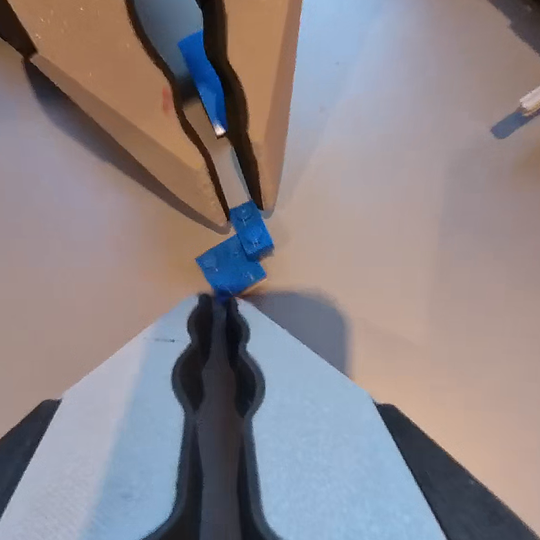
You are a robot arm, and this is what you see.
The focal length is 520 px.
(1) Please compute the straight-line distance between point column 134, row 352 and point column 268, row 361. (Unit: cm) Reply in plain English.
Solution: Point column 134, row 352 and point column 268, row 361 sit about 2.8 centimeters from each other.
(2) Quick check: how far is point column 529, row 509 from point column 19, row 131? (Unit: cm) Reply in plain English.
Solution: Point column 529, row 509 and point column 19, row 131 are 19.3 centimeters apart.
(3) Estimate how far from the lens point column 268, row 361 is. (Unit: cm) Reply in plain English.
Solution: The range from the camera to point column 268, row 361 is 10.6 centimeters.
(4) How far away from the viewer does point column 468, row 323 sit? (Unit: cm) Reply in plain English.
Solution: The camera is separated from point column 468, row 323 by 14.9 centimeters.
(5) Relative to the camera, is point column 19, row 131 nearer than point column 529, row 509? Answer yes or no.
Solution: no
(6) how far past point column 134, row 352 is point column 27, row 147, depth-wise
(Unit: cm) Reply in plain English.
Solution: Along the optical axis, point column 27, row 147 is offset behind point column 134, row 352 by 7.3 centimeters.
